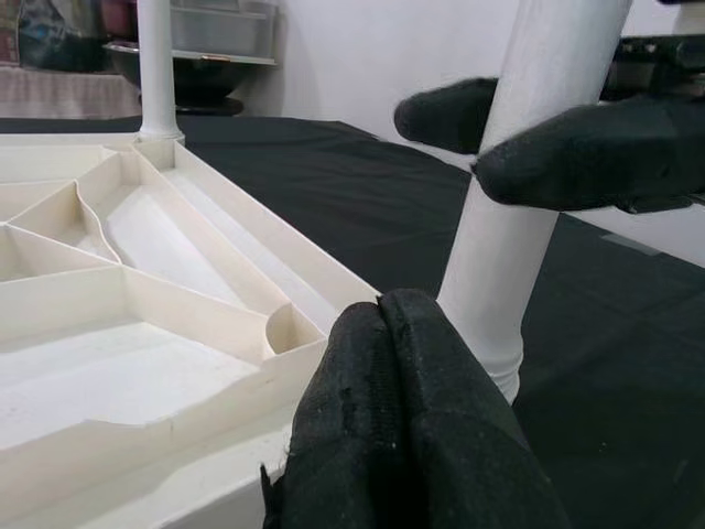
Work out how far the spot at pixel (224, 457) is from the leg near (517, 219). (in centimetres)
13.3 centimetres.

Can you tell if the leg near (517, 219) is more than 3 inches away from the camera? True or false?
True.

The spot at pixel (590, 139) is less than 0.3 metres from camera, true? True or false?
True.

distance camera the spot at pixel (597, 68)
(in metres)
0.140 metres.

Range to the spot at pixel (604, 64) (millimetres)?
141 millimetres.

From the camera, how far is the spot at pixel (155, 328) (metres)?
0.233 metres.

